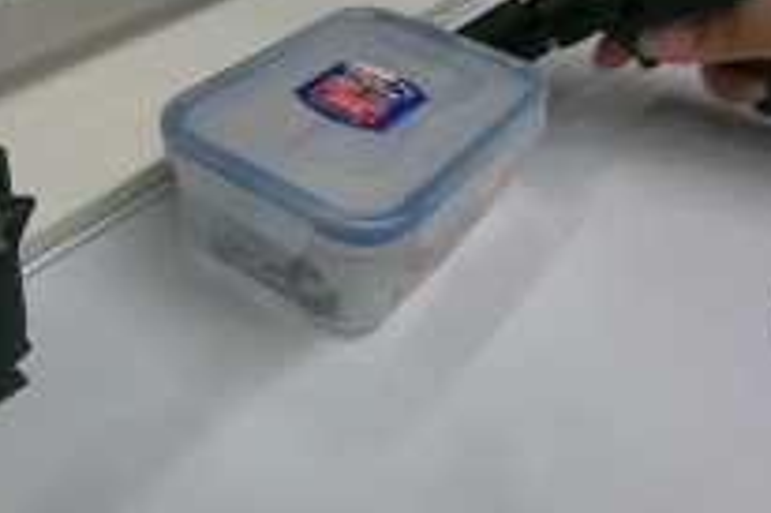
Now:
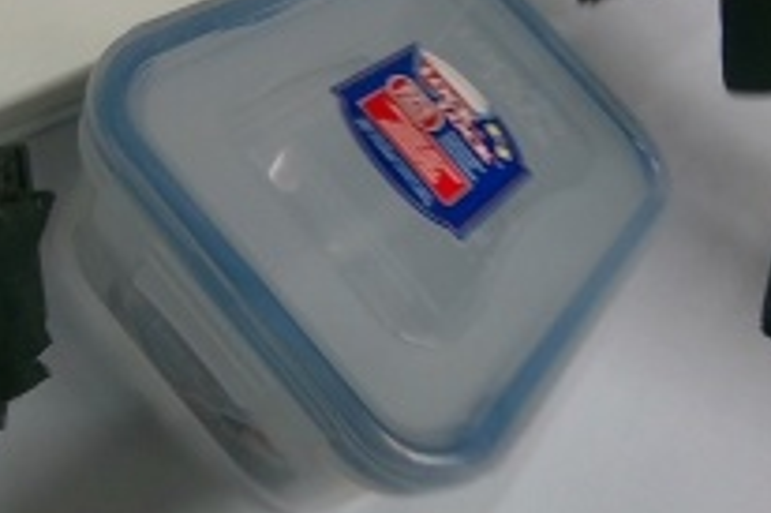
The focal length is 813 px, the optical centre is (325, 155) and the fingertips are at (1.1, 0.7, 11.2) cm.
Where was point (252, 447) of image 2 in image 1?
[309, 286]
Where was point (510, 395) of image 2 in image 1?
[427, 188]
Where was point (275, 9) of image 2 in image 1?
[258, 69]
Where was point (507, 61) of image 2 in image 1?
[409, 53]
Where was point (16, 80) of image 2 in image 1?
[142, 162]
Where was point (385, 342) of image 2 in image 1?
[340, 181]
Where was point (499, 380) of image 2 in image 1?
[418, 184]
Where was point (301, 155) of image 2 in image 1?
[278, 121]
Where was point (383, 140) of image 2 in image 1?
[326, 104]
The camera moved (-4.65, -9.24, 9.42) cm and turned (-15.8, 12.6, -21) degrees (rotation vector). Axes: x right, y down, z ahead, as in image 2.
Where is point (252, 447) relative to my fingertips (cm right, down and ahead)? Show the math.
In image 1: (309, 286)
Lens distortion: small
With the camera's turn undone = (309, 286) rotated by (15.8, -12.6, 21) degrees = (124, 17)
Parallax in y = 17 - 447 = -430 px
Pixels from centre = 17 - 155 = -138 px
Depth = (focal length * move down - pixels from centre * move ahead) / parallax = (813 * (-9.24) - (-138) * 9.42) / (-430) = (-7512.12 - (-1299.96)) / (-430) = -6212.16 / (-430) = 14.4 cm
Right of the camera = (x - centre x) * depth / focal length = (252 - 325) * 14.4 / 813 = -1.3 cm
Down from the camera = (y - centre y) * depth / focal length = (447 - 155) * 14.4 / 813 = 5.2 cm
Offset = (right, down, depth) - fingertips = (-1.3, 5.2, 14.4) - (1.1, 0.7, 11.2) = (-2.4, 4.5, 3.2) cm
Would the fingertips close on that exact spot? no
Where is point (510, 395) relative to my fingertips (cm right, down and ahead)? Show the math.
In image 1: (427, 188)
Lens distortion: small
With the camera's turn undone = (427, 188) rotated by (15.8, -12.6, 21) degrees = (273, -33)
Parallax in y = -33 - 395 = -428 px
Pixels from centre = -33 - 155 = -188 px
Depth = (focal length * move down - pixels from centre * move ahead) / parallax = (813 * (-9.24) - (-188) * 9.42) / (-428) = (-7512.12 - (-1770.96)) / (-428) = -5741.16 / (-428) = 13.4 cm
Right of the camera = (x - centre x) * depth / focal length = (510 - 325) * 13.4 / 813 = 3.0 cm
Down from the camera = (y - centre y) * depth / focal length = (395 - 155) * 13.4 / 813 = 4.0 cm
Offset = (right, down, depth) - fingertips = (3.0, 4.0, 13.4) - (1.1, 0.7, 11.2) = (1.9, 3.3, 2.2) cm
Would the fingertips close on that exact spot? no
